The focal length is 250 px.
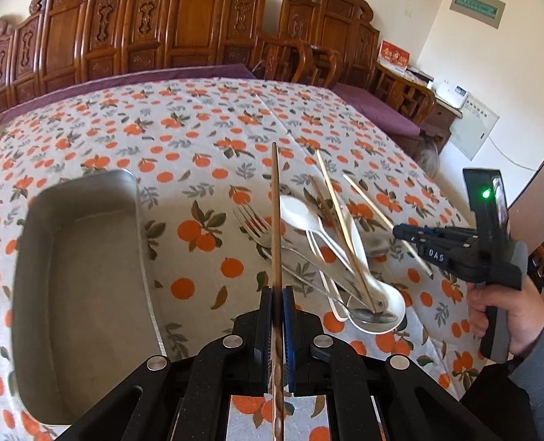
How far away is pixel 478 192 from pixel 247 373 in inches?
8.78

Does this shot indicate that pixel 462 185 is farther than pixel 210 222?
Yes

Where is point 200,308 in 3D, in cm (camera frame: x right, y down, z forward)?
(-5.9, 7.2, 18.7)

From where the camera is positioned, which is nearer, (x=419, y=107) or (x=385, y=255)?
(x=385, y=255)

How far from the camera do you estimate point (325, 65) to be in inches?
32.53

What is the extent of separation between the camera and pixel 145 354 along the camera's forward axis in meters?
0.148

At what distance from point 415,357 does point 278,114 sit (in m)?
0.473

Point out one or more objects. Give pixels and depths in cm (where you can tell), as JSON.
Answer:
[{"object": "dark brown chopstick", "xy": [276, 217]}, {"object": "metal tray", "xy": [79, 292], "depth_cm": 16.2}, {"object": "fork", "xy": [252, 221], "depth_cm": 26.3}]

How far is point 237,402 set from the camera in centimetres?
14.2

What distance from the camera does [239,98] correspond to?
1.619 ft

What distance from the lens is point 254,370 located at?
0.211 ft

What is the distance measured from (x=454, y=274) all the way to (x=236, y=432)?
9.02 inches

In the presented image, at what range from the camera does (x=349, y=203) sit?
0.321m

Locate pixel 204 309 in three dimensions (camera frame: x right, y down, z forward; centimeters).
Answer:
(-5.6, 7.3, 18.7)

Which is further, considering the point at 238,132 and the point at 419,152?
the point at 419,152

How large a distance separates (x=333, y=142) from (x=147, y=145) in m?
0.324

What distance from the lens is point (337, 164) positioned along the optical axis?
385 mm

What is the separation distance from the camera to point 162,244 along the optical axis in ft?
0.717
